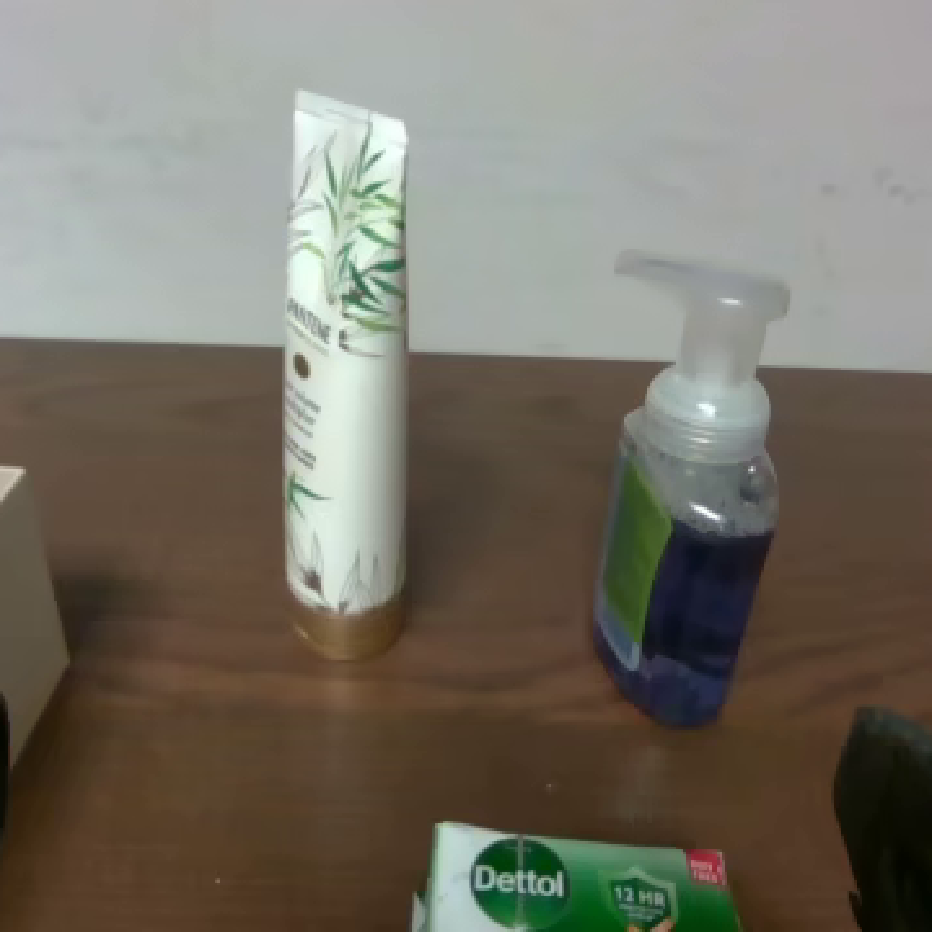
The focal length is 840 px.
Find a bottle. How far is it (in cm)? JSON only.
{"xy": [695, 488], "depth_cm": 28.0}
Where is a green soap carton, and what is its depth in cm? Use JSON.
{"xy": [516, 881], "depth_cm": 23.0}
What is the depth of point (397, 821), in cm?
28.0
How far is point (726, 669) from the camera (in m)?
0.31
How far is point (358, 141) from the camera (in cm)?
25.3
